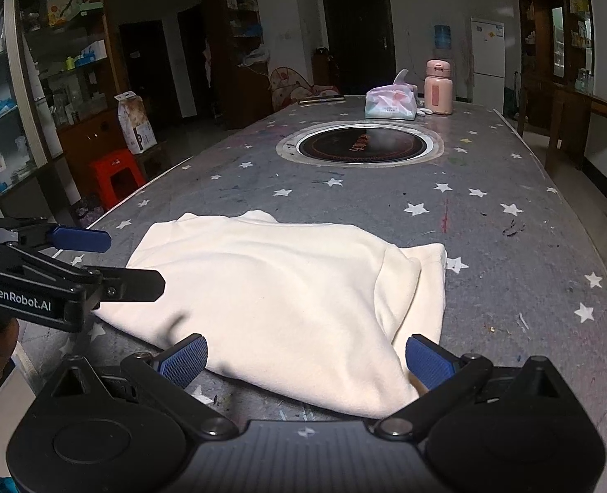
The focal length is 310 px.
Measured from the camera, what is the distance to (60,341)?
8.39 inches

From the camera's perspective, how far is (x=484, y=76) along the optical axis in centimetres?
317.4

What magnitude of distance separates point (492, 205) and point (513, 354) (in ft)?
0.696

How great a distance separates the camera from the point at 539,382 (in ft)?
0.197

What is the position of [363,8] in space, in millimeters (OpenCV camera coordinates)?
(895, -3636, 3562)

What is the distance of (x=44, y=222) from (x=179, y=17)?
528.6cm

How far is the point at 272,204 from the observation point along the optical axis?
366mm

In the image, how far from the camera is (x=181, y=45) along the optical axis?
151.33 inches

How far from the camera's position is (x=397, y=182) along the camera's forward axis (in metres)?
0.378

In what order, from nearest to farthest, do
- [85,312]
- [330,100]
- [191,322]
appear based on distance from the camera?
1. [85,312]
2. [191,322]
3. [330,100]

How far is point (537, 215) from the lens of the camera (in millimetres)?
286

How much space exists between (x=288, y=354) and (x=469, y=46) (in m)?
4.748

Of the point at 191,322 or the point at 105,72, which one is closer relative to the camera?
the point at 191,322

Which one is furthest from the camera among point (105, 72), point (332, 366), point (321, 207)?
point (105, 72)

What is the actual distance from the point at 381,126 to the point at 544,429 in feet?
2.217

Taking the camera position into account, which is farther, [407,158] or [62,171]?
[62,171]

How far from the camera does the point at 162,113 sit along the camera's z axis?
13.606 feet

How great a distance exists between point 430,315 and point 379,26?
4981 millimetres

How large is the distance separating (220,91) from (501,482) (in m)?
4.209

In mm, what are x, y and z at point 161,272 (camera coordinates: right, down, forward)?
(-123, 21, 245)

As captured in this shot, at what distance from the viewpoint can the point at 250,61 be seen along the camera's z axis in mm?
3518

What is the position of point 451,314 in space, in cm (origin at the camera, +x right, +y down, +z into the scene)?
(10.7, 4.8, 19.8)

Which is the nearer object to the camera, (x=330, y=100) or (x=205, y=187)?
(x=205, y=187)
